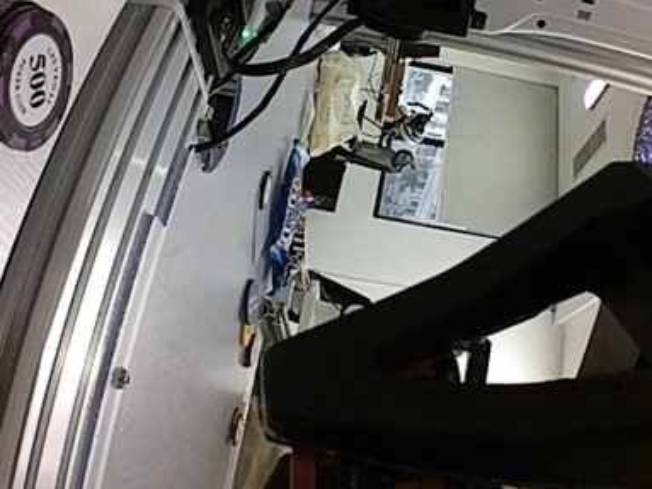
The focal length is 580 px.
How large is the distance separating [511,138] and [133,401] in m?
3.684

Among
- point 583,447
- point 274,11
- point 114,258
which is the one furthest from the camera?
point 274,11

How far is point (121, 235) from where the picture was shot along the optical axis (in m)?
0.259

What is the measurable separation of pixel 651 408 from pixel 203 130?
0.327m

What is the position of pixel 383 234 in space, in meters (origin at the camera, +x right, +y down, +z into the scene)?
(0.368, -0.065, 3.676)

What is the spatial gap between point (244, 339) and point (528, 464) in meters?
0.566

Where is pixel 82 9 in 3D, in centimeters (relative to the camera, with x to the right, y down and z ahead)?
(-9.7, -8.8, 20.0)

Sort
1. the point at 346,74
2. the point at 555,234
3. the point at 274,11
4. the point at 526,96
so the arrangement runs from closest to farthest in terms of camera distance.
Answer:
the point at 555,234 → the point at 274,11 → the point at 346,74 → the point at 526,96

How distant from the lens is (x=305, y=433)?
2.76 inches

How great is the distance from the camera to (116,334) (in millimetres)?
269

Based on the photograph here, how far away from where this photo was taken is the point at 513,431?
0.063 metres

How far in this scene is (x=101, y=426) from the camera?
0.261m

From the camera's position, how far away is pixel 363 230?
3.682m

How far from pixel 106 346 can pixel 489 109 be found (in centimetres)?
372.9

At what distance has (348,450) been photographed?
6.9cm

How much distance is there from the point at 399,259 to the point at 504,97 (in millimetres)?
1299

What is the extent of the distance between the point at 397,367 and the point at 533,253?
0.098ft

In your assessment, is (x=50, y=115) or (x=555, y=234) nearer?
(x=555, y=234)

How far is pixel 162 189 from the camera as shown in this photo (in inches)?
11.79

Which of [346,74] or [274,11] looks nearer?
[274,11]

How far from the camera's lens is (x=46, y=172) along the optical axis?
0.209m

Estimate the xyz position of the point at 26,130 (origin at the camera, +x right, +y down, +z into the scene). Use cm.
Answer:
(-8.4, -3.0, 14.6)
